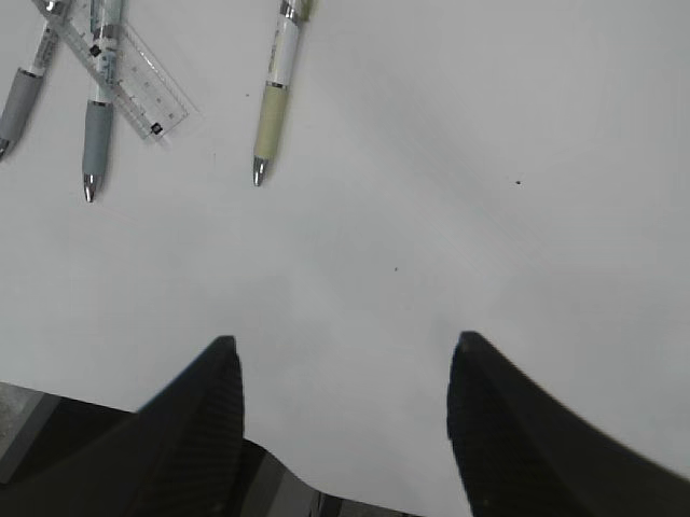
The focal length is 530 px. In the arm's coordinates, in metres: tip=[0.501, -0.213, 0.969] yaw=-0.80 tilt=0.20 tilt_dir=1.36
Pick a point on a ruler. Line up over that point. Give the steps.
Ruler: pixel (145, 92)
Where the gripper would land: (372, 201)
Offset right in the image ~ -0.125 m
Offset up in the image ~ 0.058 m
Image right, in the arm's axes = (cos(yaw), sin(yaw)) = (cos(-0.80), sin(-0.80)) = (0.697, -0.717)
Image up, in the arm's axes = (-sin(yaw), cos(yaw)) = (0.717, 0.697)
Move = offset right * image right + offset up * image up = -0.125 * (0.697, -0.717) + 0.058 * (0.717, 0.697) = (-0.046, 0.130) m
Target = tip + move = (0.501, -0.213) + (-0.046, 0.130) = (0.455, -0.083) m
Length of the move = sqrt((-0.046)**2 + 0.130**2) = 0.138 m
Lined up to begin with (within 0.02 m)? 0.138 >= 0.02, so no
